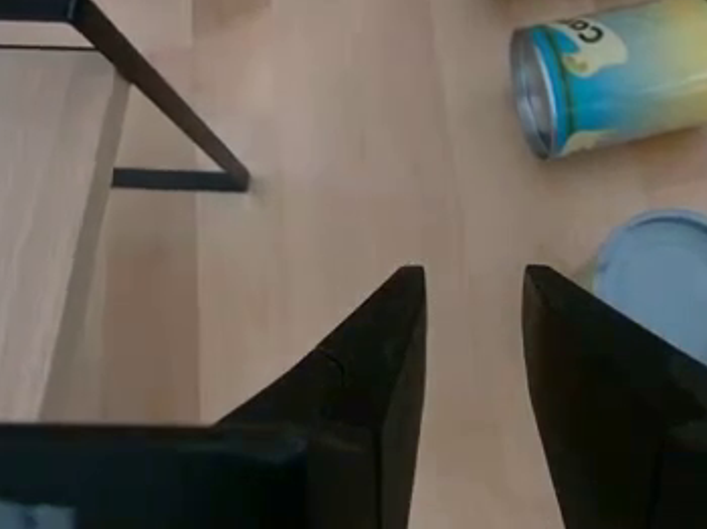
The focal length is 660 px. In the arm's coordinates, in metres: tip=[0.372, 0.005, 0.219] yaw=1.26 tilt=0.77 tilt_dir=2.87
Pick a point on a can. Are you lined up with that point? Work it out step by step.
Can: at (635, 71)
Spot straight below the gripper: (450, 405)
Error right in the picture: about 0.088 m
Error up in the picture: about 0.139 m
Picture right, in the arm's axes = (cos(yaw), sin(yaw)) = (cos(1.26), sin(1.26)) = (0.306, 0.952)
Picture up, in the arm's axes = (-sin(yaw), cos(yaw)) = (-0.952, 0.306)
Move = error right * picture right + error up * picture up = 0.088 * (0.306, 0.952) + 0.139 * (-0.952, 0.306) = (-0.105, 0.126) m
Goal = tip + move = (0.372, 0.005) + (-0.105, 0.126) = (0.267, 0.131) m
Length of the move = sqrt((-0.105)^2 + 0.126^2) = 0.164 m
Lined up (within 0.02 m)? 0.164 >= 0.02, so no
